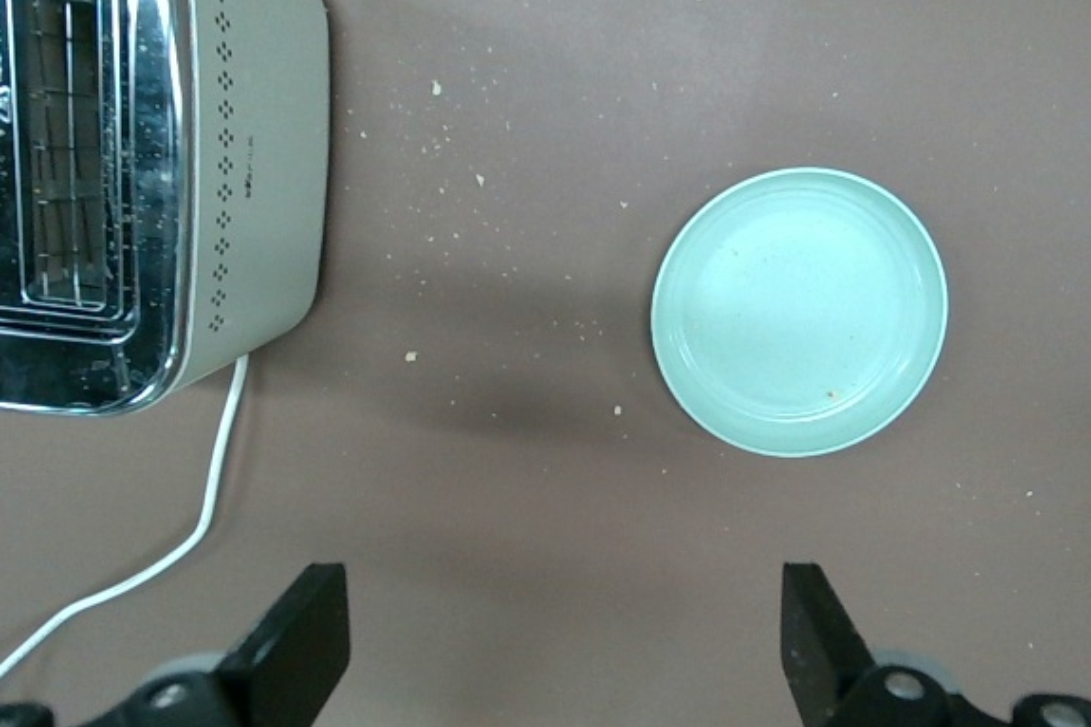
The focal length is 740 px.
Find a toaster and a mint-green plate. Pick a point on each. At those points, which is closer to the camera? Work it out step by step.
Toaster: pixel (166, 44), depth ~ 30.7 cm
Mint-green plate: pixel (799, 319), depth ~ 51.4 cm
Comparison: 30.7 < 51.4
Closer to the camera: toaster
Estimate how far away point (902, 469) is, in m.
0.54
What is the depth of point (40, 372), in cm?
33.4
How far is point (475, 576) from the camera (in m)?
0.56
